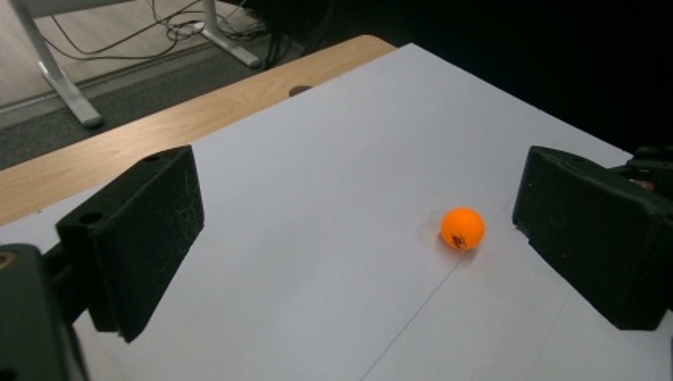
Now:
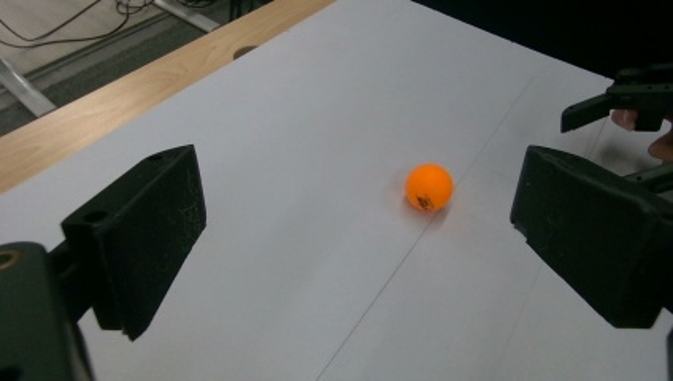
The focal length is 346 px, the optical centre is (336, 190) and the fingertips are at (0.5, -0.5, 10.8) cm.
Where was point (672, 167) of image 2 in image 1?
out of view
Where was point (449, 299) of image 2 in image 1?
[478, 328]
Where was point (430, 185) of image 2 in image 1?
[465, 225]
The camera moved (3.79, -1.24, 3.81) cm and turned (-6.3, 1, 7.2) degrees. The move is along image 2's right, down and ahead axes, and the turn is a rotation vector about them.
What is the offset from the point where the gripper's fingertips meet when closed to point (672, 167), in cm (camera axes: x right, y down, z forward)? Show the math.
Match in image 1: out of view, so can't triangulate
Estimated depth ≈ 24.1 cm
Right of the camera ≈ 23.6 cm
Down from the camera ≈ -1.6 cm
Offset = (right, down, depth) - fingertips = (23.6, -1.6, 24.1) - (0.5, -0.5, 10.8) = (23.1, -1.1, 13.3) cm
Would closing now pinch that exact spot? no
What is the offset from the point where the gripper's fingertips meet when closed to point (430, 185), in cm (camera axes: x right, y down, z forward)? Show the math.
Match in image 1: (465, 225)
Lens distortion: small
Without the rotation = (465, 225) rotated by (6.3, -1, -7.2) degrees = (459, 171)
Disparity in x = 459 - 430 = 29 px
Pixels from centre = 459 - 336 = 123 px
Depth = (focal length × move right - pixels from centre × move ahead) / disparity = (346 × 3.79 - 123 × 3.81) / 29 = (1311.34 - 468.63) / 29 = 842.71 / 29 = 29.1 cm
Right of the camera = (x - centre x) × depth / focal length = (430 - 336) × 29.1 / 346 = 7.9 cm
Down from the camera = (y - centre y) × depth / focal length = (185 - 190) × 29.1 / 346 = -0.4 cm
Offset = (right, down, depth) - fingertips = (7.9, -0.4, 29.1) - (0.5, -0.5, 10.8) = (7.4, 0.1, 18.3) cm
Would closing now pinch that exact spot? no
